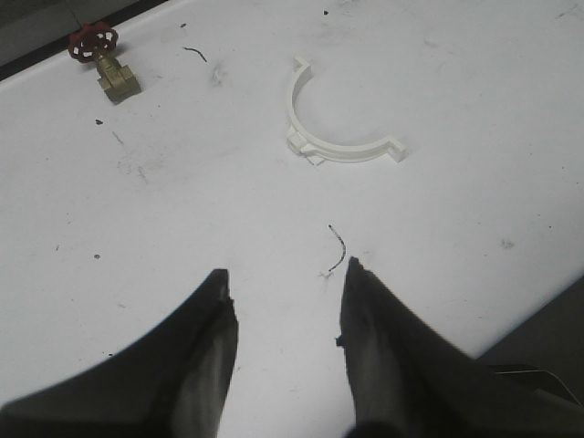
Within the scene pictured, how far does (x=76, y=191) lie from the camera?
0.421 metres

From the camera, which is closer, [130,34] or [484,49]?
[484,49]

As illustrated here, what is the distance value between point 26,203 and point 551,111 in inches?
19.77

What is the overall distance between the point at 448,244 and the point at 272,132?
0.192 metres

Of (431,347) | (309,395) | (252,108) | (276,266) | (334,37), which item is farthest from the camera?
(334,37)

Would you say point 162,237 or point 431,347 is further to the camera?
point 162,237

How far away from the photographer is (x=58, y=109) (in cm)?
46.2

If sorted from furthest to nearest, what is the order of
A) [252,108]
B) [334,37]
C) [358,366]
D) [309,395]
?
1. [334,37]
2. [252,108]
3. [309,395]
4. [358,366]

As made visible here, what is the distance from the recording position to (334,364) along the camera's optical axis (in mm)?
343

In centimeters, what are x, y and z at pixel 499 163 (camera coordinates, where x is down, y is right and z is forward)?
(-3.2, 18.8, 41.0)

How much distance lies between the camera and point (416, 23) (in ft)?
1.602

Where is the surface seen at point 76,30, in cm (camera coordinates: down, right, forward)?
(-18.7, -24.1, 50.2)

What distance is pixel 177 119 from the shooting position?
0.450 metres

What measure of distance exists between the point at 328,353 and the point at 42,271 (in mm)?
253

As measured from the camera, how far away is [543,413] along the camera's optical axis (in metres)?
0.062

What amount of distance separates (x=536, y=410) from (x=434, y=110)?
0.406 metres

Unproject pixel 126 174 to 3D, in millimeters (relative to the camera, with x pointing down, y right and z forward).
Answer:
(-23, -158, 426)

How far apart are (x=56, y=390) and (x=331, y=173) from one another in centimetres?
36.0

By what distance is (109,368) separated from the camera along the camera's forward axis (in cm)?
7.2

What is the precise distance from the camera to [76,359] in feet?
1.162

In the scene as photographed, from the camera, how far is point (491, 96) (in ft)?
1.452

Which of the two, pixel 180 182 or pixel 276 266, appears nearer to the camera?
pixel 276 266

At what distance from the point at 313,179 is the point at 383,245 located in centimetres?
8.8
